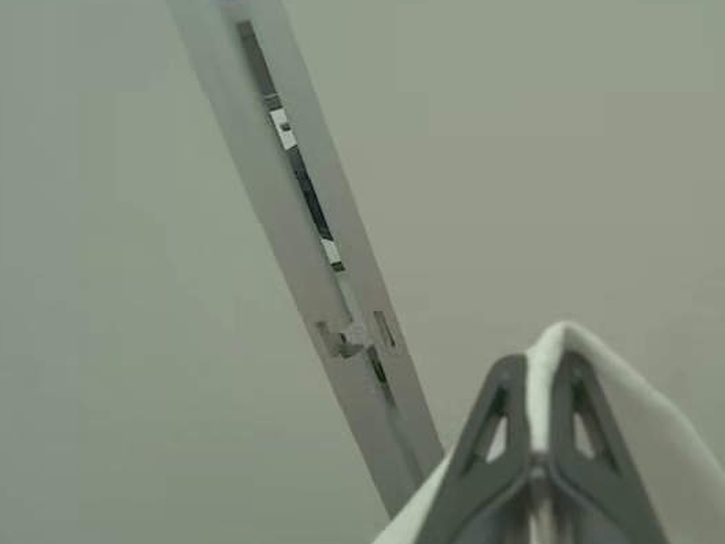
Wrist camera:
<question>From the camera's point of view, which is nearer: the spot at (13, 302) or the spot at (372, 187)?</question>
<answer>the spot at (372, 187)</answer>
